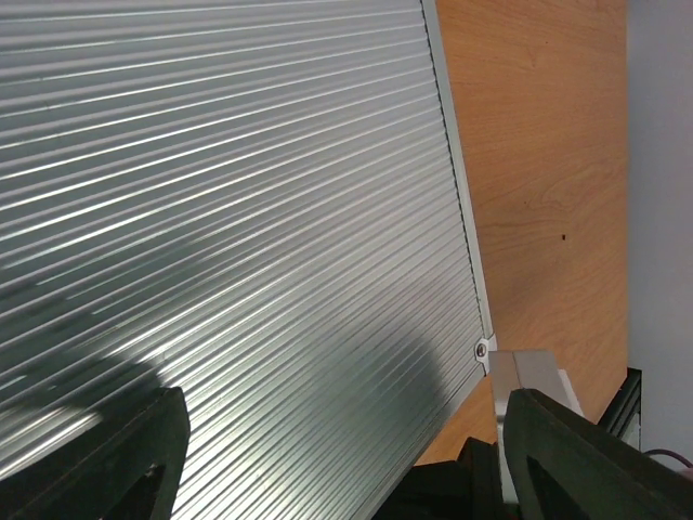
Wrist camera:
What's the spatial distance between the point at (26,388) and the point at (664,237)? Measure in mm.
Roughly 767 mm.

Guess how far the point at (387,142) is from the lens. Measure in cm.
Roughly 15.5 cm.

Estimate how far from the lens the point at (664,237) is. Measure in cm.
Roughly 62.3 cm.

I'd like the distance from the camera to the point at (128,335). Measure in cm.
Roughly 9.8 cm.

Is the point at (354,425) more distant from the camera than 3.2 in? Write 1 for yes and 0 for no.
1

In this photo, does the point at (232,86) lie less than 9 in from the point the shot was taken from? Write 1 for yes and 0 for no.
1

